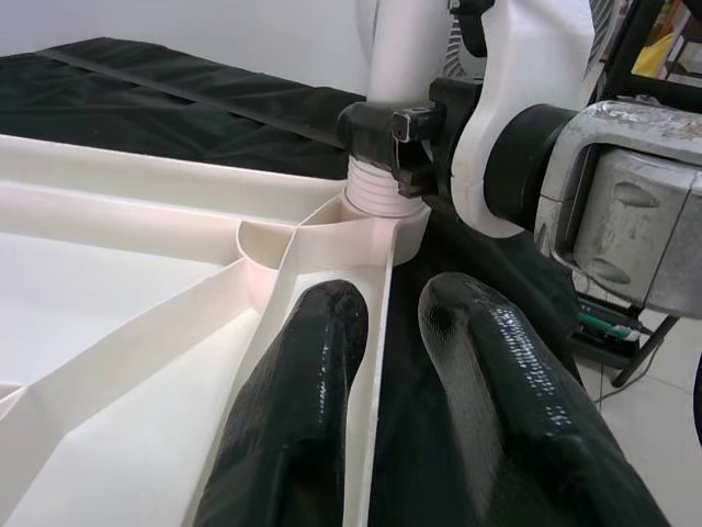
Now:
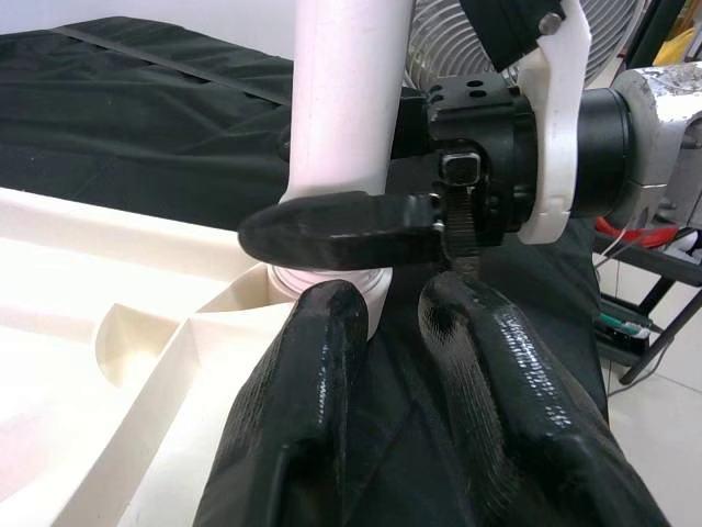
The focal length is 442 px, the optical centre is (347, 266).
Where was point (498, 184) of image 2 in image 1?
moved
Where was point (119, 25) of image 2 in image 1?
[102, 47]
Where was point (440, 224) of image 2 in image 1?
moved
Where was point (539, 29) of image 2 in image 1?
moved
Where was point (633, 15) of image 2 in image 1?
[608, 30]
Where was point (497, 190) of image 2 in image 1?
moved
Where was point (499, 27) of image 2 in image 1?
moved
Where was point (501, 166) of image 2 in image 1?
moved
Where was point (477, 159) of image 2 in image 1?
moved
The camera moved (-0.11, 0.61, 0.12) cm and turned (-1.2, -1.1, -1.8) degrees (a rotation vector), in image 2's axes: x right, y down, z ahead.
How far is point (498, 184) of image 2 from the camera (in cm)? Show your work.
In image 1: it moved, so can't triangulate
Depth by eye: about 13.4 cm
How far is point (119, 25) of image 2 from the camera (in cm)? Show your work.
In image 1: (102, 47)
Lens distortion: small
Corrected for the turn = (102, 47) rotated by (1.2, 1.1, 1.8) degrees = (118, 30)
Shift in y = 30 - 25 = 5 px, too small to triangulate
Depth by eye: about 54.7 cm
